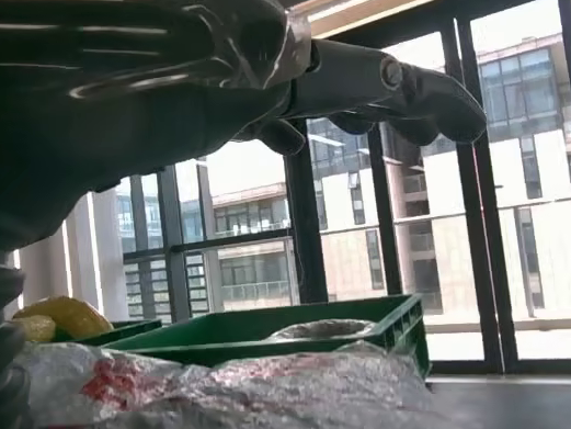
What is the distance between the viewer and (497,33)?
53.58 inches

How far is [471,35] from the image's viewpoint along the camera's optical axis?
138.7 centimetres

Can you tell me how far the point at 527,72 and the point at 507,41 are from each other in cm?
11.5

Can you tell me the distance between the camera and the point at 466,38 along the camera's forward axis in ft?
4.533

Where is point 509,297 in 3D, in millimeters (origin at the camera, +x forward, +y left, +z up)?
(1364, -685, -256)

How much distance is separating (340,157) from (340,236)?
10.95 inches

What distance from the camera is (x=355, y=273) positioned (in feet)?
5.383

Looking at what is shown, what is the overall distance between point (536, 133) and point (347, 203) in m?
0.654

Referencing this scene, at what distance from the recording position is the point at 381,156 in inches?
62.31

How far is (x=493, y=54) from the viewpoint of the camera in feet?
4.531

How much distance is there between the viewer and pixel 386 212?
1.573m

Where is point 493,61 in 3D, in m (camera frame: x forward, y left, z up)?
(1.379, -0.642, 0.472)

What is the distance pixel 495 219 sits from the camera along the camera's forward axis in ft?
4.540

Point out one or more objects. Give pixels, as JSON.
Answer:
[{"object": "package", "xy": [263, 421]}]
